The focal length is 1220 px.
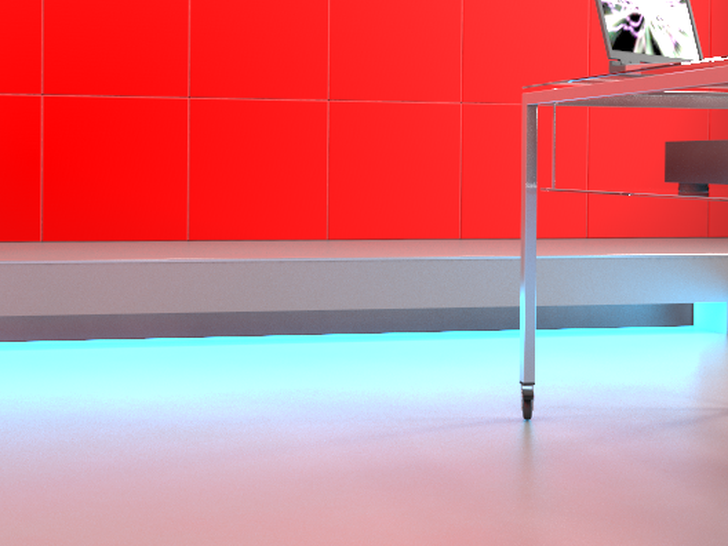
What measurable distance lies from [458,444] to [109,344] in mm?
1493

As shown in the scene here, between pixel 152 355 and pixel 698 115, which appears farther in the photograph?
pixel 698 115

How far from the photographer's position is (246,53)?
13.9ft

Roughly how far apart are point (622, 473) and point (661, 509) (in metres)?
0.22

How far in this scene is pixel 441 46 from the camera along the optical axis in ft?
14.5

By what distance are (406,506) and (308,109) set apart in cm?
258

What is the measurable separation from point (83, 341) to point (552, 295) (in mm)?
1406

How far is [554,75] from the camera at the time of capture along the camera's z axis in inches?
179

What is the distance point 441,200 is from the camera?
4.47 metres

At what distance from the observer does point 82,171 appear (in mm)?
4125

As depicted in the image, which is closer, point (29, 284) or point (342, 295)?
point (29, 284)

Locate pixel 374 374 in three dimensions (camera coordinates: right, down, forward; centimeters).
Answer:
(2, 25, 309)

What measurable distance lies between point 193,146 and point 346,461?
2233 mm

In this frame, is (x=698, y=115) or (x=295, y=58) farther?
(x=698, y=115)

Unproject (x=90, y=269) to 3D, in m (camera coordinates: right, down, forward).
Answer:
(-0.76, -0.01, 3.38)

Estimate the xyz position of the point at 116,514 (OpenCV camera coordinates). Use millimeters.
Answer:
(-370, 360, 1842)

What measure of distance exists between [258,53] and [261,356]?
4.43 ft

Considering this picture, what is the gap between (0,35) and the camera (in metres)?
4.01

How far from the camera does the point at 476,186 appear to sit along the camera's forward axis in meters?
4.50

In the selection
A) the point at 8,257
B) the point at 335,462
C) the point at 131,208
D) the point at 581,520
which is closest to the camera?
the point at 581,520

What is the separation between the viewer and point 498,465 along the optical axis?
7.19 ft

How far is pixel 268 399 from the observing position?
9.01 feet

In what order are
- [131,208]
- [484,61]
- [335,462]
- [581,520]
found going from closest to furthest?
[581,520]
[335,462]
[131,208]
[484,61]
